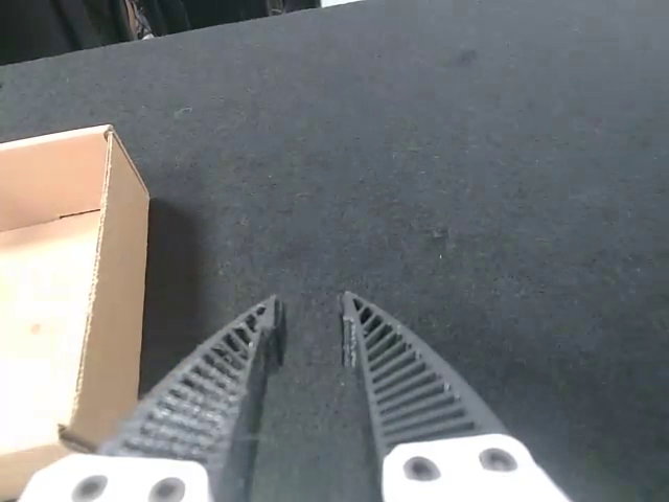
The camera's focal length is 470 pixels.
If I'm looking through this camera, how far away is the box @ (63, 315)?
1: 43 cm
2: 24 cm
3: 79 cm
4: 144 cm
2
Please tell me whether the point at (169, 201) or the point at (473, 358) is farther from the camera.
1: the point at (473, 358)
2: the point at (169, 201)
2
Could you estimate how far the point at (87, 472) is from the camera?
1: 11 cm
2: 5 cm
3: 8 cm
3
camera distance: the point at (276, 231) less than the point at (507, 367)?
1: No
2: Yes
1
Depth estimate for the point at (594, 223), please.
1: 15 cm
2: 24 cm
2
